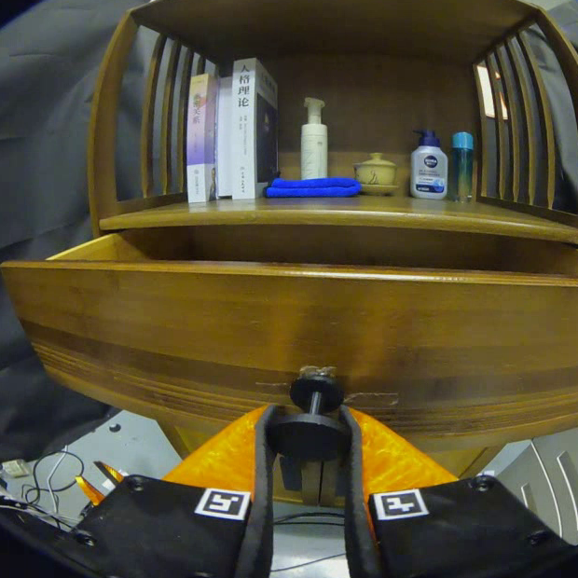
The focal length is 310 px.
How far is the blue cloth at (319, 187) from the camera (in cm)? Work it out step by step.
Physical span ~ 13.4 cm
Opposite edges: (266, 188), (361, 187)
Apparent span = sqrt((361 - 266)**2 + (188 - 187)**2) = 95 px
Distance from the camera = focal length * physical span / apparent span = 310 * 13.4 / 95 = 43.7 cm
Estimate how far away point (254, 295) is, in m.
0.14
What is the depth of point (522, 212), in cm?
35.0
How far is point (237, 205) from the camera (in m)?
0.32
